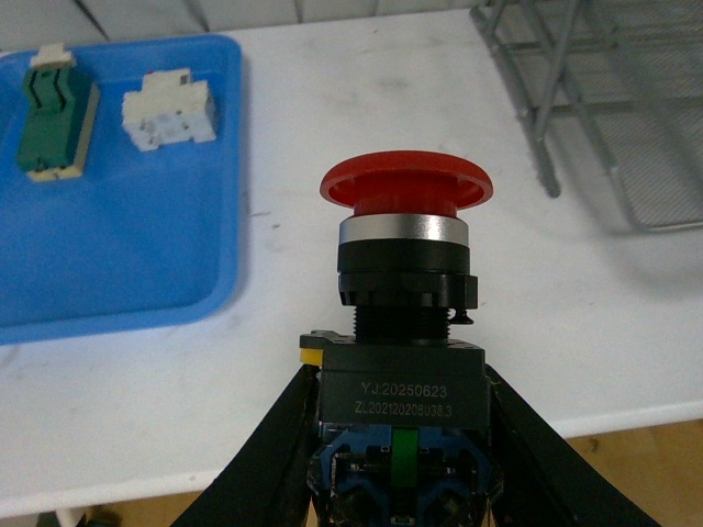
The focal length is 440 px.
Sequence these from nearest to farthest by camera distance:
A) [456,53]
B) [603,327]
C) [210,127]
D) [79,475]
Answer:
[79,475], [603,327], [210,127], [456,53]

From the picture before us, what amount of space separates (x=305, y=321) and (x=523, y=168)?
0.781 feet

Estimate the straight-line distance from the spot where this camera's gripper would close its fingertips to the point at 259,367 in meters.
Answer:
0.229

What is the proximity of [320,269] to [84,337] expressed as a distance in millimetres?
185

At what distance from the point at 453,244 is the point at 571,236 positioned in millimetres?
321

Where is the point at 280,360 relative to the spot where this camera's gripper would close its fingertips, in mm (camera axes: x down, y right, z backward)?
(44, -59, -213)

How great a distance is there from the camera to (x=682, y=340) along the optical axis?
313 mm

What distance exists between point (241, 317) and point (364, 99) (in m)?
0.258

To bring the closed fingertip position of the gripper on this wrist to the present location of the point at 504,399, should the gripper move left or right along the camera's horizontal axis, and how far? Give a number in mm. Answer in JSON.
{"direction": "right", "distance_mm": 20}

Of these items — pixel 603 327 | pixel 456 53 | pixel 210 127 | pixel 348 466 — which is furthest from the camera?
pixel 456 53

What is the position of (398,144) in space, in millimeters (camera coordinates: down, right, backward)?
(-119, 45, -415)

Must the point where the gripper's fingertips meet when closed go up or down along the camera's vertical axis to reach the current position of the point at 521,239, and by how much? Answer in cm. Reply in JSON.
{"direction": "up", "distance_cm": 4.6}

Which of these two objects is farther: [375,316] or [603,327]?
[603,327]

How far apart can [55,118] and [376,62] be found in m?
0.322

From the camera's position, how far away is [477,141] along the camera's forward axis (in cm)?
41.1

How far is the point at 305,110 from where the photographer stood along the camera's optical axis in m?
0.441

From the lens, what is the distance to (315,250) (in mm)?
360

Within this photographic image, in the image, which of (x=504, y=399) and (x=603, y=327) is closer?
(x=504, y=399)

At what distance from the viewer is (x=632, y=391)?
29.7 centimetres

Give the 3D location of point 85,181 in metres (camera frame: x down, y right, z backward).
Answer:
(-0.082, -0.247, -0.404)

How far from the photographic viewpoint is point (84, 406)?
30.1cm

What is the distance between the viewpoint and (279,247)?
0.362 meters

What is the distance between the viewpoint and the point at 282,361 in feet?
1.031

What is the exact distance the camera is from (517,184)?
0.385 m

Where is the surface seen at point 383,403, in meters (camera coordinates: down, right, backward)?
(0.023, 0.006, -0.075)

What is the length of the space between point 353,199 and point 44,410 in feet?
1.050

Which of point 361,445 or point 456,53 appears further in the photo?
point 456,53
